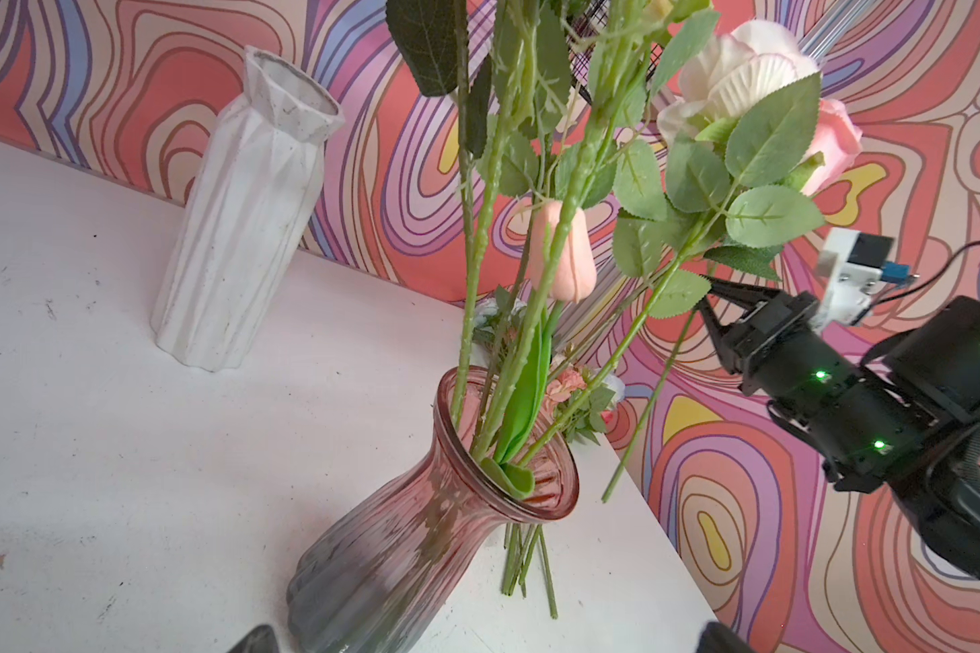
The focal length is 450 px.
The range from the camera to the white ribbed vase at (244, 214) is 332 mm.
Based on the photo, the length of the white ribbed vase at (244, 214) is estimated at 247 mm.
